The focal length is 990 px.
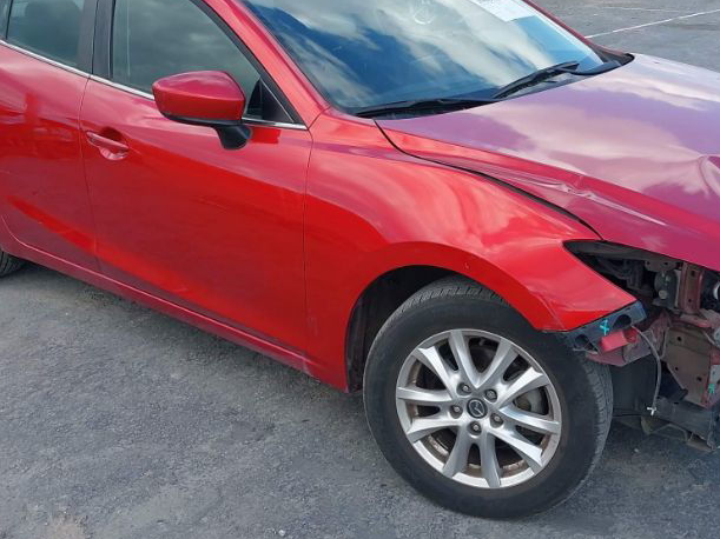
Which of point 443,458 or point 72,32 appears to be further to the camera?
point 72,32

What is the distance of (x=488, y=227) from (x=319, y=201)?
60 centimetres

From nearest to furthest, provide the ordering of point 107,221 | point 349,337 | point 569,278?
point 569,278 < point 349,337 < point 107,221

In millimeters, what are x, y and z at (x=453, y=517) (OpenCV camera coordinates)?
(290, 765, 3146)

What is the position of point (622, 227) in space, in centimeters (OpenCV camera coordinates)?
(73, -12, 275)

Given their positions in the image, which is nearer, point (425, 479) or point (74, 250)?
point (425, 479)

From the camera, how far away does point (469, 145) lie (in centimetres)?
304

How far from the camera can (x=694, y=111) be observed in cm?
346

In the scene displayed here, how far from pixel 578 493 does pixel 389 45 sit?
5.53 ft

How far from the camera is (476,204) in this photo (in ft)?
9.40

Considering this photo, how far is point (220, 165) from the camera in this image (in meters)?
3.43

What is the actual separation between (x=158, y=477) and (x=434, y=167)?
1399mm

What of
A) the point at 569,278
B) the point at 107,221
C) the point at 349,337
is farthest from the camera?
the point at 107,221

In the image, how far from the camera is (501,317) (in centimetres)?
285

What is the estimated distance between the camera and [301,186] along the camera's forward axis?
3.20 m

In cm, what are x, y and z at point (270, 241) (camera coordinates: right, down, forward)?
(-30, -9, 336)

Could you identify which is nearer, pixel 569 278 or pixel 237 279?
pixel 569 278

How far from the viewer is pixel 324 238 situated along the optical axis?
3179 mm

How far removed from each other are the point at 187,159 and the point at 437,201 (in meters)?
1.05

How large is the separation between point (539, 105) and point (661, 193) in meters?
0.72

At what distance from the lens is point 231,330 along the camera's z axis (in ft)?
12.0

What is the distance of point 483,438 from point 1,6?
3.01m

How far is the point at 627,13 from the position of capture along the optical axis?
13.8 meters
